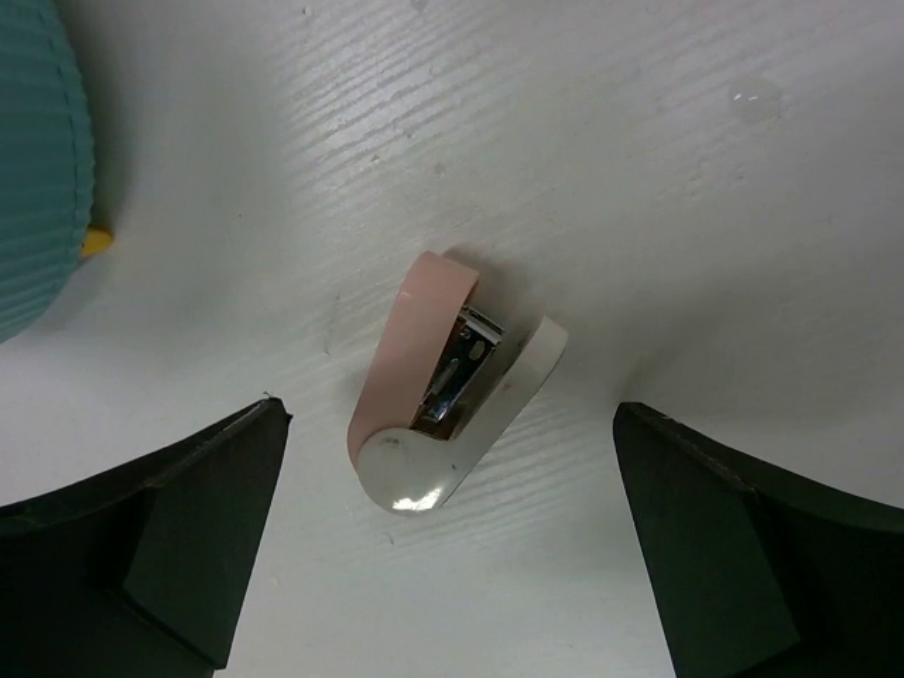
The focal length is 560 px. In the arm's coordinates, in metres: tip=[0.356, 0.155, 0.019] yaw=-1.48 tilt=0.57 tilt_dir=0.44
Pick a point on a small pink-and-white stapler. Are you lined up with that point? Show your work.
Small pink-and-white stapler: at (445, 389)
Going straight down, the gripper lands at: (447, 414)
Error right in the picture ≈ 0.000 m
Error up in the picture ≈ 0.009 m
Picture right, in the arm's axes = (cos(yaw), sin(yaw)) = (cos(-1.48), sin(-1.48)) = (0.091, -0.996)
Picture up, in the arm's axes = (-sin(yaw), cos(yaw)) = (0.996, 0.091)
Move = error right × picture right + error up × picture up = 0.000 × (0.091, -0.996) + 0.009 × (0.996, 0.091) = (0.009, 0.001) m
Target = tip + move = (0.356, 0.155) + (0.009, 0.001) = (0.365, 0.156) m
Distance to move = √(0.009² + 0.001²) = 0.009 m
Lined up (within 0.02 m)? 0.009 < 0.02, so yes
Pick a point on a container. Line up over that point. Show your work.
Container: at (36, 171)
Going straight down, the gripper lands at: (447, 414)
Error right in the picture ≈ -0.095 m
Error up in the picture ≈ 0.064 m
Picture right, in the arm's axes = (cos(yaw), sin(yaw)) = (cos(-1.48), sin(-1.48)) = (0.091, -0.996)
Picture up, in the arm's axes = (-sin(yaw), cos(yaw)) = (0.996, 0.091)
Move = error right × picture right + error up × picture up = -0.095 × (0.091, -0.996) + 0.064 × (0.996, 0.091) = (0.055, 0.100) m
Target = tip + move = (0.356, 0.155) + (0.055, 0.100) = (0.411, 0.255) m
Distance to move = √(0.055² + 0.100²) = 0.114 m
Already lined up (within 0.02 m)? 0.114 ≥ 0.02, so no
